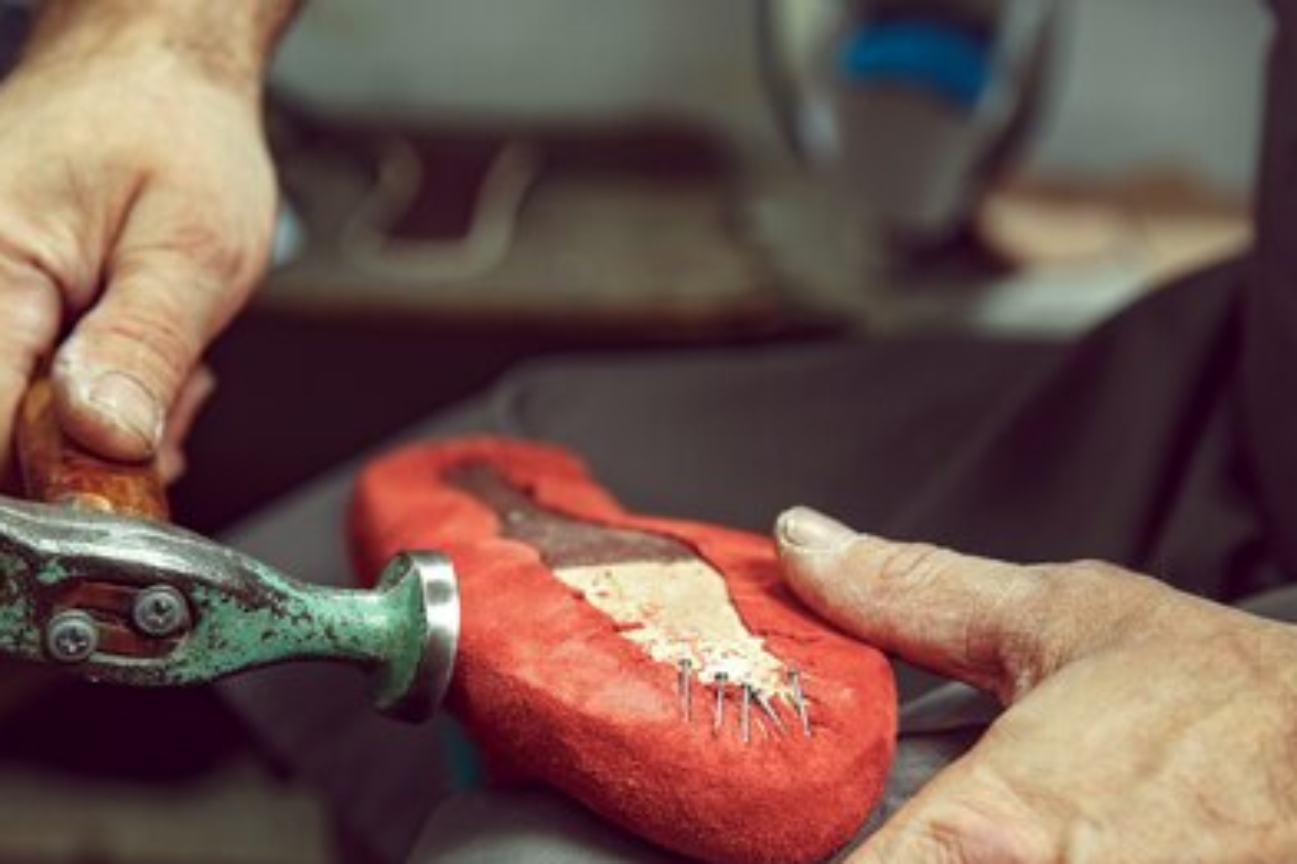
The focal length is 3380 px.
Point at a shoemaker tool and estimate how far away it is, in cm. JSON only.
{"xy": [41, 557], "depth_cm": 61.8}
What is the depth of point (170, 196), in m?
0.759
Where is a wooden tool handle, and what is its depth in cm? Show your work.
Location: (77, 465)
Endpoints: (18, 425), (163, 521)
Size in the image = sqrt((163 - 18)^2 + (521 - 425)^2) = 174 px
Actual size ≈ 3.5 cm
Distance = focal length * actual size / size in the image = 3380 * 3.5 / 174 = 68.0 cm
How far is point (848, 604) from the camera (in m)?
0.669
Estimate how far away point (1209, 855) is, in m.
0.621
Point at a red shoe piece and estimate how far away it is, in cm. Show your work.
Location: (640, 657)
Endpoints: (368, 465), (865, 816)
Size in the image = sqrt((865 - 368)^2 + (816 - 465)^2) = 608 px
Actual size ≈ 11.6 cm
Distance = focal length * actual size / size in the image = 3380 * 11.6 / 608 = 64.5 cm
